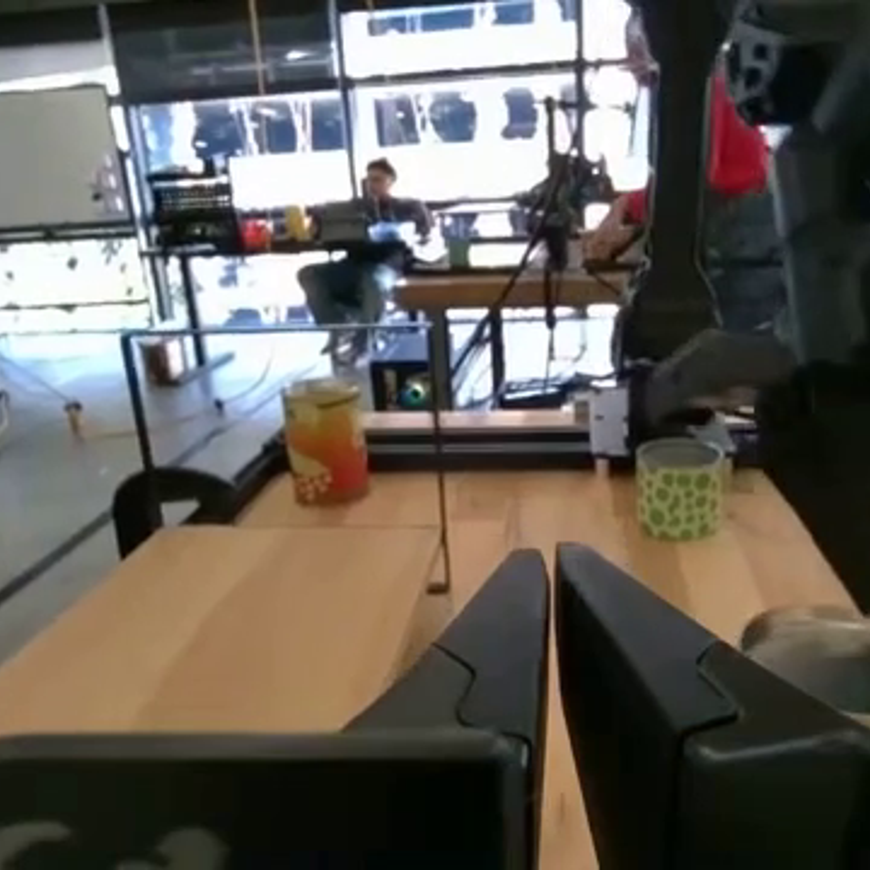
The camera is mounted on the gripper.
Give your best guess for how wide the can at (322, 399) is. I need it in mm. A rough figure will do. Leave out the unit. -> 65
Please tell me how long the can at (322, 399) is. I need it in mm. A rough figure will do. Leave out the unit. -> 102
